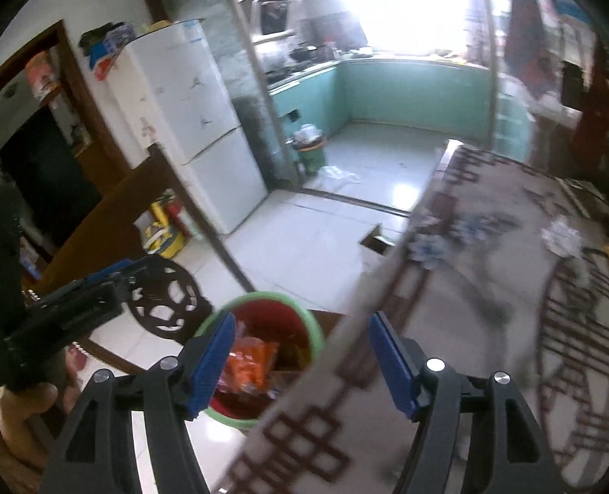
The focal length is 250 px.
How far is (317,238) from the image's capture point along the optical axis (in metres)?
1.47

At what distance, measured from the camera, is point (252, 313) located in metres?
0.47

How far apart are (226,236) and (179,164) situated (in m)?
0.63

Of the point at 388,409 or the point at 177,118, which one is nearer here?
the point at 388,409

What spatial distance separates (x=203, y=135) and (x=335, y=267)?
3.593 feet

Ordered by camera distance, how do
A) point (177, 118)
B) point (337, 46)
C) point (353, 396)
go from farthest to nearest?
point (337, 46), point (177, 118), point (353, 396)

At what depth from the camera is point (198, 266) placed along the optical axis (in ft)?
5.21

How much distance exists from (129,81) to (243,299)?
1.41 meters

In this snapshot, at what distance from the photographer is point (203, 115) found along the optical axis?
1.24 metres

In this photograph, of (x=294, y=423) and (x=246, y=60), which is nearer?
(x=294, y=423)

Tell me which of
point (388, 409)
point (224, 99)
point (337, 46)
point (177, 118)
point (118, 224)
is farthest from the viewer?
point (337, 46)

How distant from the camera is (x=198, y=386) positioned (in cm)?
6.5

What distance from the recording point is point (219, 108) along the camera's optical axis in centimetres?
130.1

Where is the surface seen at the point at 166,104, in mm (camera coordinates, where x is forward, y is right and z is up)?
(1025, -745, 783)

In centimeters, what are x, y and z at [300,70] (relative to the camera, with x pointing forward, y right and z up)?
(182.9, -3.6, 160.6)

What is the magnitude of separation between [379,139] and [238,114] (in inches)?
52.87

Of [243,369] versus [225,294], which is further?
[225,294]

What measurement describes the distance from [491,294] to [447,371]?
0.896ft

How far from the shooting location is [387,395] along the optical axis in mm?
219

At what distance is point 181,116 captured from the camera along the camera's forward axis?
1129mm

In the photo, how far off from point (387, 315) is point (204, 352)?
251mm

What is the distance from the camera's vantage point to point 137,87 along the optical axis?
35.49 inches

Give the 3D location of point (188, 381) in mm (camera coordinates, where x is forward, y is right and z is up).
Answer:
(64, -37, -43)
